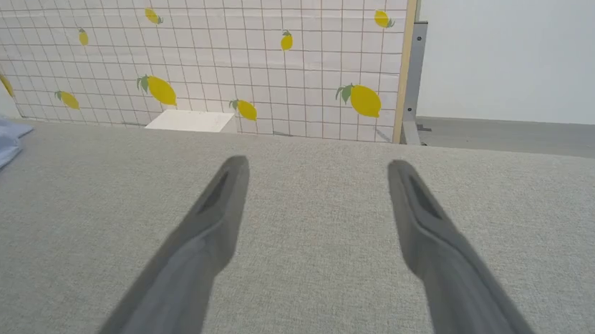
Estimate, in the real 3D scene, the distance from the spot at 201,56 to the spot at 441,131.
76.7 centimeters

Estimate, in the real 3D scene, the distance from the spot at 496,48 to the lemon-print grid panel at 249,1.
68.9 centimeters

Estimate, in the real 3D scene, the distance from the spot at 303,308 to the spot at 199,61.
84.1 centimeters

Estimate, in the real 3D scene, the distance from the spot at 149,332 to the spot at 208,156.
36.6 centimeters

Depth reading at the lemon-print grid panel at 249,1?
82.7 centimeters

Is it the spot at 149,332 or the spot at 199,61 that's farther from the camera?
the spot at 199,61

Which one is closer up, the spot at 303,308 or the spot at 208,156?
the spot at 303,308

Give the depth of the spot at 201,56 relative to the camera.
93.8 centimeters

